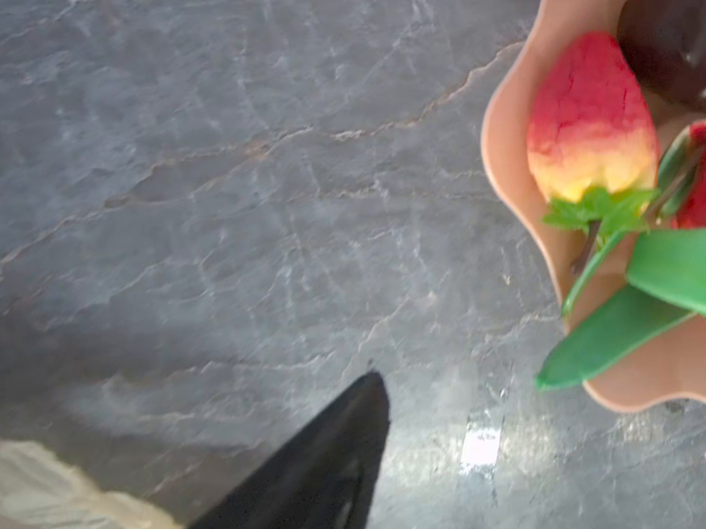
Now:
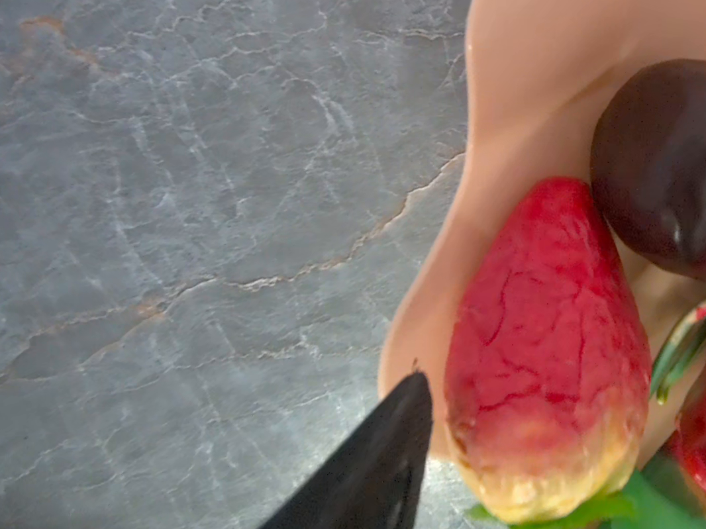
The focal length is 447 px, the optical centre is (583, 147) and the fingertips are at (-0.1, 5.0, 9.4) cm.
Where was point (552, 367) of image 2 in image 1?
[605, 108]
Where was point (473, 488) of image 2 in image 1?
[552, 183]
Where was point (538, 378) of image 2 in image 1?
[597, 108]
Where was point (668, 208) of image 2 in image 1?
[676, 35]
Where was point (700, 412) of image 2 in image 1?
[690, 195]
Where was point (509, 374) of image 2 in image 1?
[579, 107]
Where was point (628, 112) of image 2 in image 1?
out of view
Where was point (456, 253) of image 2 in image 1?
[526, 75]
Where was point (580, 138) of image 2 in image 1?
[610, 15]
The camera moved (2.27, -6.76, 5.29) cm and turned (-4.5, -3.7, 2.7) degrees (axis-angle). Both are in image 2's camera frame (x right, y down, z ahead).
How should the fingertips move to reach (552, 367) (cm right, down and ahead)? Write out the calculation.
Same point in image 1: (605, 108)
Lens distortion: small
Corrected for the turn = (605, 108) rotated by (4.5, 3.7, -2.7) degrees = (632, 70)
Shift in y = 70 - 367 = -297 px
Pixels from centre = 70 - 147 = -77 px
Depth = (focal length × move down - pixels from centre × move ahead) / shift = (447 × (-6.76) - (-77) × 5.29) / (-297) = (-3021.72 - (-407.33)) / (-297) = -2614.39 / (-297) = 8.8 cm
Right of the camera ≈ -0.6 cm
Down from the camera ≈ 4.1 cm
From the fingertips = (right, down, depth) - fingertips = (-0.6, 4.1, 8.8) - (-0.1, 5.0, 9.4) = (-0.5, -0.9, -0.6) cm
Between the fingers? maybe
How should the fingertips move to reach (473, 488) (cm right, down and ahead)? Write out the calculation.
Same point in image 1: (552, 183)
Lens distortion: small
Corrected for the turn = (552, 183) rotated by (4.5, 3.7, -2.7) degrees = (582, 149)
Shift in y = 149 - 488 = -339 px
Pixels from centre = 149 - 147 = 2 px
Depth = (focal length × move down - pixels from centre × move ahead) / shift = (447 × (-6.76) - 2 × 5.29) / (-339) = (-3021.72 - 10.58) / (-339) = -3032.3 / (-339) = 8.9 cm
Right of the camera ≈ -2.2 cm
Down from the camera ≈ 6.4 cm
From the fingertips = (right, down, depth) - fingertips = (-2.2, 6.4, 8.9) - (-0.1, 5.0, 9.4) = (-2.1, 1.4, -0.5) cm
Between the fingers? maybe
